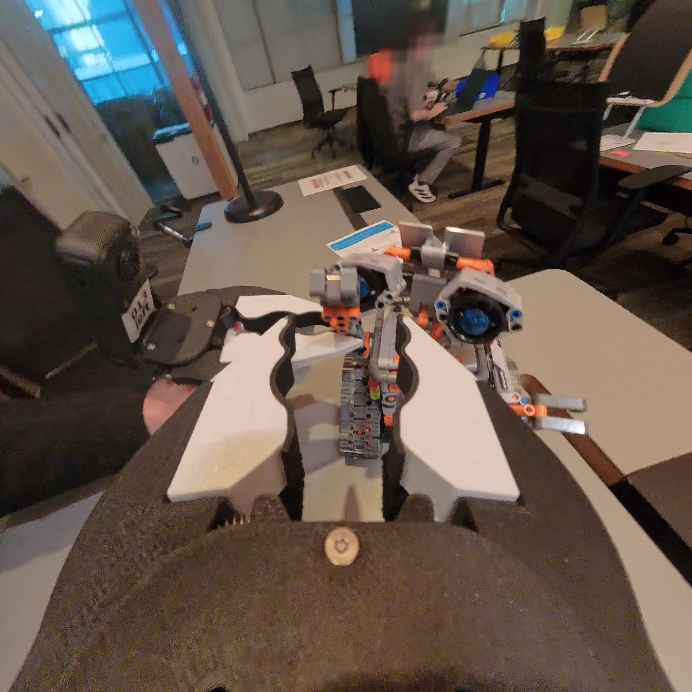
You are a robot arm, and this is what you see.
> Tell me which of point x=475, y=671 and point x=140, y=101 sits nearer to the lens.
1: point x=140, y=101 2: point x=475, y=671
2
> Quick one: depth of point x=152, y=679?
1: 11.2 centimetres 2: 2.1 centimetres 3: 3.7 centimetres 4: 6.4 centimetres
3
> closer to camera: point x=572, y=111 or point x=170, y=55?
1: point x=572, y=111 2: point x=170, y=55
1
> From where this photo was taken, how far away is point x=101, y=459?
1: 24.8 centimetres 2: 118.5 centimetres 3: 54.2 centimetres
1
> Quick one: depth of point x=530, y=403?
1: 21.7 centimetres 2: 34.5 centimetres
1
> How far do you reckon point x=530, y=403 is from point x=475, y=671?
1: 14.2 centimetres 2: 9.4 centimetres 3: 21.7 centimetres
3
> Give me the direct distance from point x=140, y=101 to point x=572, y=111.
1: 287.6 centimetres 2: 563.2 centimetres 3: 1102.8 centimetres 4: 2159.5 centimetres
2
